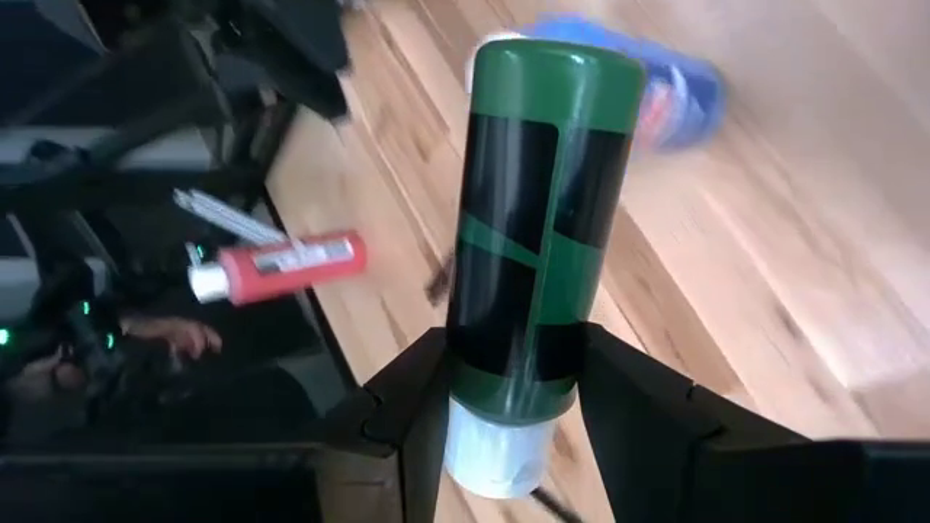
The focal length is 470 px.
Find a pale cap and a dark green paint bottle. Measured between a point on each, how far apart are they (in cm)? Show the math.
Pale cap: pixel (494, 451), depth ≈ 10.9 cm
Dark green paint bottle: pixel (531, 234), depth ≈ 9.1 cm
Difference across the image ≈ 5.0 cm
Depth difference = 10.9 - 9.1 = 1.8 cm
Total distance = √(difference across the image² + depth difference²) = √(5.0² + 1.8²) = 5.3 cm
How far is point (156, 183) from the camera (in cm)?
55.5
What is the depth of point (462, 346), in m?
0.103
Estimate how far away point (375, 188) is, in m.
0.482
